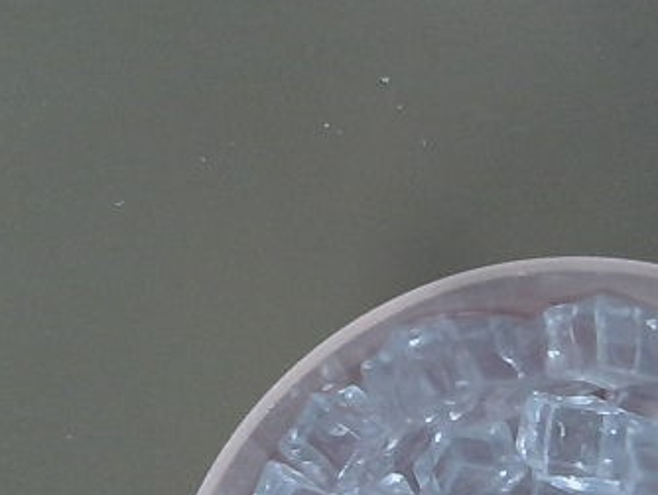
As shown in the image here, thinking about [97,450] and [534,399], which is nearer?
[534,399]

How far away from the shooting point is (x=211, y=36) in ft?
1.06

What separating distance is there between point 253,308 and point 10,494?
0.10 metres

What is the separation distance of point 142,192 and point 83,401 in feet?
0.24

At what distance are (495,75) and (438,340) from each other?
12.1 cm

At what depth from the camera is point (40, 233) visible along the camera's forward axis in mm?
321

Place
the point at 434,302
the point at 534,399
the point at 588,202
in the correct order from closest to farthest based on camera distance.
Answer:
the point at 434,302, the point at 534,399, the point at 588,202

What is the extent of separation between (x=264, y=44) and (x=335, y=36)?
0.02 meters

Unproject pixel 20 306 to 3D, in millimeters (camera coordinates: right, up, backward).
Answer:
(-104, -20, -319)

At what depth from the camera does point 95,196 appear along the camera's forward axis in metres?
0.32

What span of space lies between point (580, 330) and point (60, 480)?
184mm

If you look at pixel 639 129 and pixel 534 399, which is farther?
pixel 639 129

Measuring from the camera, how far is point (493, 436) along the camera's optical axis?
0.24 metres

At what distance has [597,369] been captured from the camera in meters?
0.23

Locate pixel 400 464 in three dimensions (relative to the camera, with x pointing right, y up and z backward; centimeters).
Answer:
(1.9, -5.7, -23.9)

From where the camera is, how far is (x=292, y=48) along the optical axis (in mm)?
319

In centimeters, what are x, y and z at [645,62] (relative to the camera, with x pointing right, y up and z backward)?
(10.7, 6.2, -30.8)

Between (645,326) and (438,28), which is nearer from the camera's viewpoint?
(645,326)

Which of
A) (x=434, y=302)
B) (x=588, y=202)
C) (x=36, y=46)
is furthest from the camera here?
(x=36, y=46)

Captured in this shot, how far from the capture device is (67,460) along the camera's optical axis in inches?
12.31

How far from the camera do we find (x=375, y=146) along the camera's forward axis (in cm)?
31.4

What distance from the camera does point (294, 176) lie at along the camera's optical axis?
31.5 cm

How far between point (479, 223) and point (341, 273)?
0.162 feet
